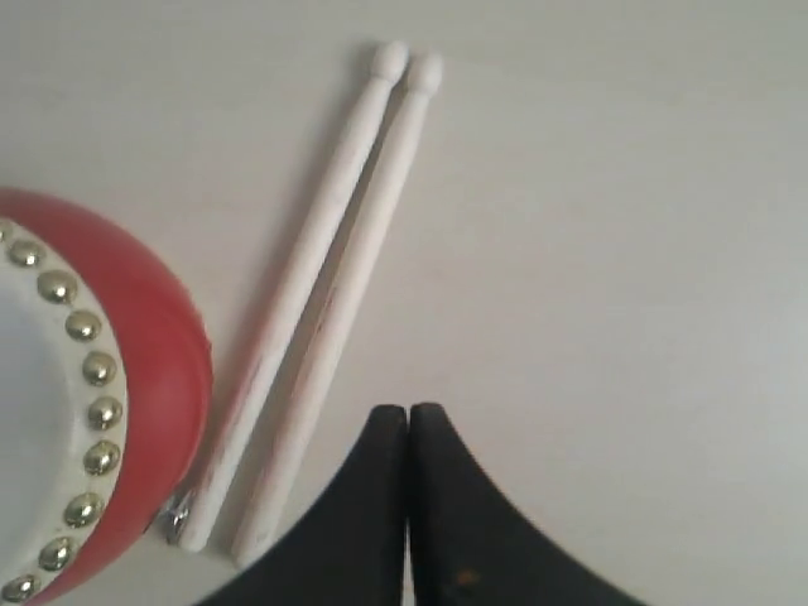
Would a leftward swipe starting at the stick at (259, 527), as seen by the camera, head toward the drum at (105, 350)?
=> Yes
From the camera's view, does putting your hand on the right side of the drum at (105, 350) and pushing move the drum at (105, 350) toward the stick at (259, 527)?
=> No
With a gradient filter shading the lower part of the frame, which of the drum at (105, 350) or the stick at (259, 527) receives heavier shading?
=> The stick
